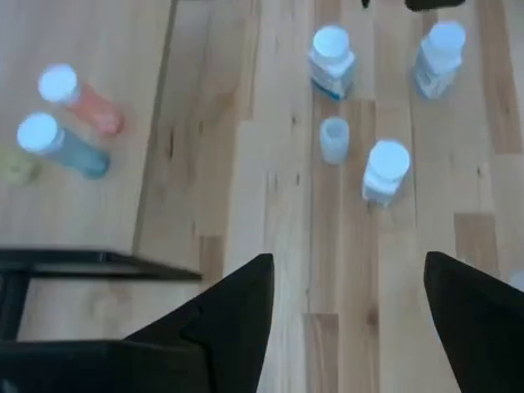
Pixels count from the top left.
Query: Would `dist(the orange-bodied bottle at pixel (61,89)) > dist(the small white-capped bottle at pixel (439,61))` evaluate to true, with dist measured from the camera?
A. no
B. yes
Result: A. no
Query: If the orange-bodied bottle at pixel (61,89) were packed so it is in the same image column as the small white-capped bottle at pixel (439,61), would that mean pushing it left?
A. no
B. yes
Result: A. no
